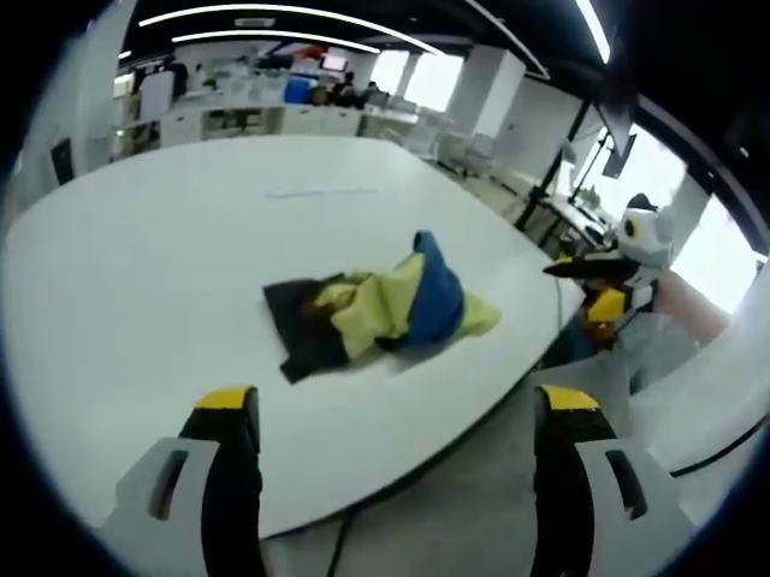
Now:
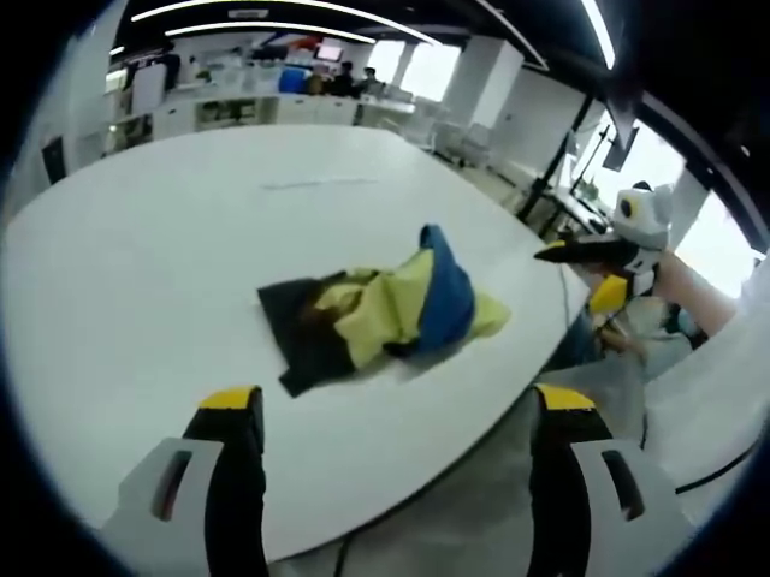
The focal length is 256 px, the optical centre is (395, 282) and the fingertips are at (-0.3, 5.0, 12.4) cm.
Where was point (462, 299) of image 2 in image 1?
[451, 299]
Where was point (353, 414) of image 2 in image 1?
[346, 400]
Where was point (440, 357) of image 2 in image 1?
[430, 352]
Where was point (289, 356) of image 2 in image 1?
[290, 346]
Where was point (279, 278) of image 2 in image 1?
[282, 278]
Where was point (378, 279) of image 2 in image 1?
[371, 279]
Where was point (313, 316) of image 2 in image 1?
[313, 312]
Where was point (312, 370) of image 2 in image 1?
[310, 359]
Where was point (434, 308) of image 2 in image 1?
[423, 306]
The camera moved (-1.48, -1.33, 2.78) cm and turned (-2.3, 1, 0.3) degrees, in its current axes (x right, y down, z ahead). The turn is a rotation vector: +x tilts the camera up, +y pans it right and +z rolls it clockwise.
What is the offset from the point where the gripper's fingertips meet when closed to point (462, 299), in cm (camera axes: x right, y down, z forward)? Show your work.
In image 1: (451, 299)
Lens distortion: small
With the camera's turn undone = (451, 299) rotated by (2.3, -1, -0.3) degrees = (446, 288)
Shift in x = 446 − 462 = -16 px
Pixels from centre = 446 − 395 = 51 px
Depth = (focal length × move right − pixels from centre × move ahead) ÷ shift = (256 × (-1.48) − 51 × 2.78) ÷ (-16) = (-378.88 − 141.78) ÷ (-16) = -520.66 ÷ (-16) = 32.5 cm
Right of the camera ≈ 8.7 cm
Down from the camera ≈ 2.3 cm
From the fingertips = (right, down, depth) − fingertips = (8.7, 2.3, 32.5) − (-0.3, 5.0, 12.4) = (9.0, -2.7, 20.1) cm
Between the fingers? no
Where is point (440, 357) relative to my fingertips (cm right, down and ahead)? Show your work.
In image 1: (430, 352)
Lens distortion: small
With the camera's turn undone = (430, 352) rotated by (2.3, -1, -0.3) degrees = (425, 341)
Shift in y = 341 − 357 = -16 px
Pixels from centre = 341 − 282 = 59 px
Depth = (focal length × move down − pixels from centre × move ahead) ÷ shift = (256 × (-1.33) − 59 × 2.78) ÷ (-16) = (-340.48 − 164.02) ÷ (-16) = -504.5 ÷ (-16) = 31.5 cm
Right of the camera ≈ 5.8 cm
Down from the camera ≈ 9.7 cm
From the fingertips = (right, down, depth) − fingertips = (5.8, 9.7, 31.5) − (-0.3, 5.0, 12.4) = (6.1, 4.7, 19.1) cm
Between the fingers? no
